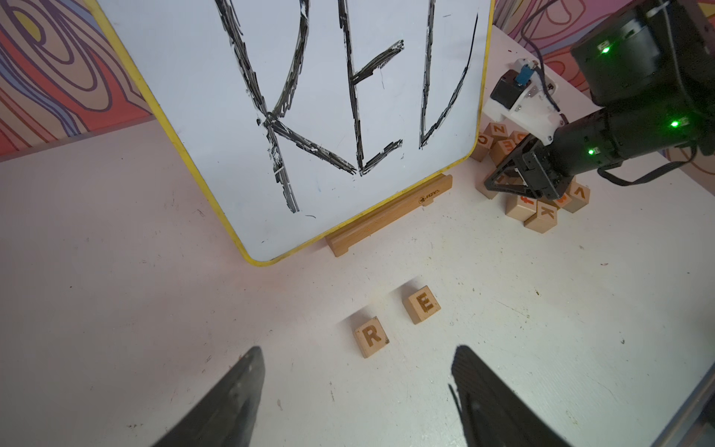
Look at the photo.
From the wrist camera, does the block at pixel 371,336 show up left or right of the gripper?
right
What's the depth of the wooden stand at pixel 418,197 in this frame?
342 millimeters
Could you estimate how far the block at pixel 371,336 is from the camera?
280 millimeters
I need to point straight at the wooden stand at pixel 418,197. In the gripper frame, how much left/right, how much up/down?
right by 81 millimeters, down by 41 millimeters
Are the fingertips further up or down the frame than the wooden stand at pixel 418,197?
down
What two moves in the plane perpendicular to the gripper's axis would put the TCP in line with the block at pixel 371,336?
right by 14 millimeters, down by 147 millimeters
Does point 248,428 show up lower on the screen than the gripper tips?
yes
